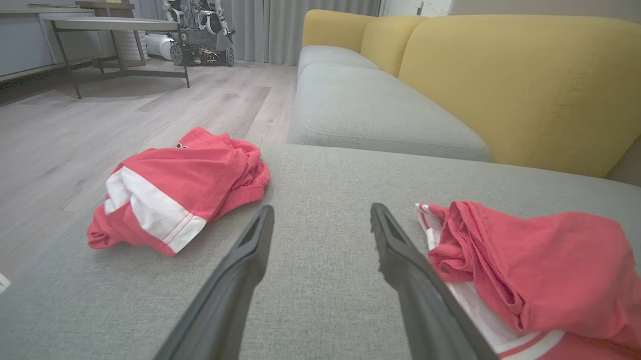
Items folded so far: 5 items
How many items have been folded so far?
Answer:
So far, 5 items have been folded.
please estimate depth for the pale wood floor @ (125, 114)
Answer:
Roughly 1406 millimeters.
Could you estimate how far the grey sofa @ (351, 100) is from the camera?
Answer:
768 millimeters or so.
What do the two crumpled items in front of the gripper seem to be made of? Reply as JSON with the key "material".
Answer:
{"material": "fabric"}
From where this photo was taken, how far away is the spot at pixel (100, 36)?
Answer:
I'd estimate 1975 millimeters.
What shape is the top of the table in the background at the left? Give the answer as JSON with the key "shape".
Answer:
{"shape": "round"}
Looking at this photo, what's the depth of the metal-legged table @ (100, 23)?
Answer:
About 1404 millimeters from the camera.
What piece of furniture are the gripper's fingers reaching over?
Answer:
The sofa
